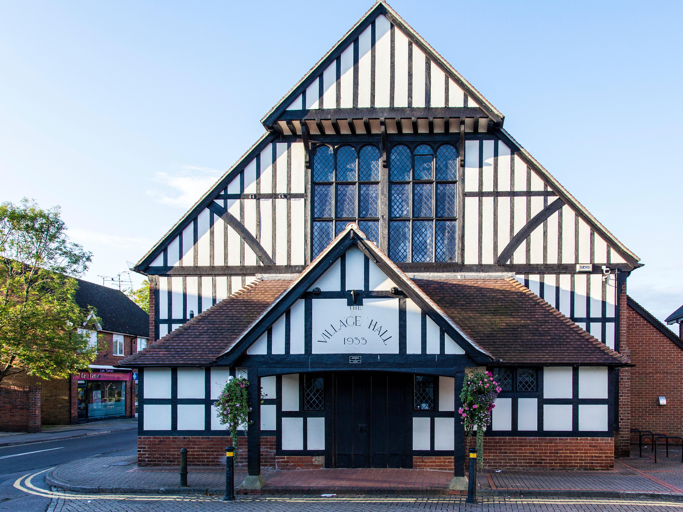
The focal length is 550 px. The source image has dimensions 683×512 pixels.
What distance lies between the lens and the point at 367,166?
16.0 metres

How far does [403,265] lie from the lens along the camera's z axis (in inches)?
617

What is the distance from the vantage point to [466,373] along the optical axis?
1228cm

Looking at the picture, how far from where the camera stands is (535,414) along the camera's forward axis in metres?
13.4

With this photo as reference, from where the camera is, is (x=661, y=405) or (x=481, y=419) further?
(x=661, y=405)

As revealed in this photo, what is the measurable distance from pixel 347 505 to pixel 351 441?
283 cm

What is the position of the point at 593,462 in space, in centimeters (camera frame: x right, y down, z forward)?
(600, 491, 1313)

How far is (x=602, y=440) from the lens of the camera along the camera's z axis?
13.2 meters

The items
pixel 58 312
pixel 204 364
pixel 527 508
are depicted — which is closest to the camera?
pixel 527 508

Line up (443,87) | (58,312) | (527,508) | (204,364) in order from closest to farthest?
(527,508) → (204,364) → (443,87) → (58,312)

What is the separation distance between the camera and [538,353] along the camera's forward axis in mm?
13238

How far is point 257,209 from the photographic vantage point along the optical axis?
626 inches

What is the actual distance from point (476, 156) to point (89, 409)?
2681 centimetres

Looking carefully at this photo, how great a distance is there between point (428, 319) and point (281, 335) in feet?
10.4

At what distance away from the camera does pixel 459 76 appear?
1537 cm

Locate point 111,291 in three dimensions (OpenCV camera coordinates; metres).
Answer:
(-16.85, 2.57, 40.43)

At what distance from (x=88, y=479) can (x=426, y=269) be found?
9871 mm

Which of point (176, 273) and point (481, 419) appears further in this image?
point (176, 273)

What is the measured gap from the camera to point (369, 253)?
1175 cm

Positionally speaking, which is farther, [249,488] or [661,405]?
[661,405]

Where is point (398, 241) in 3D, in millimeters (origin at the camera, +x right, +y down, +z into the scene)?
(1641, -424, 15840)

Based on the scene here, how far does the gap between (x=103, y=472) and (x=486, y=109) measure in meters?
13.5

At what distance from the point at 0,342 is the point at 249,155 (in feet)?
50.5
